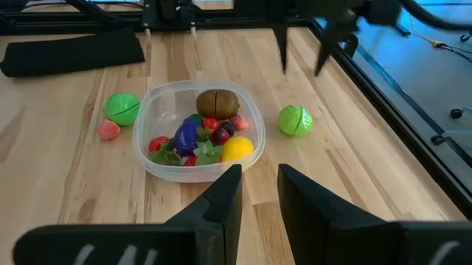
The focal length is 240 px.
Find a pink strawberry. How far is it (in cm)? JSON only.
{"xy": [108, 130], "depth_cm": 34.1}
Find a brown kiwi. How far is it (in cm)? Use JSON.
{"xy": [217, 101], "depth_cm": 35.8}
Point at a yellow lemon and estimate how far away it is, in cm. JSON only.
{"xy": [236, 149], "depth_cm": 30.2}
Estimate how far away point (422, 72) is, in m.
2.42
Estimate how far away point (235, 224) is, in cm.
7.9
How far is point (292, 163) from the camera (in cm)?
35.4
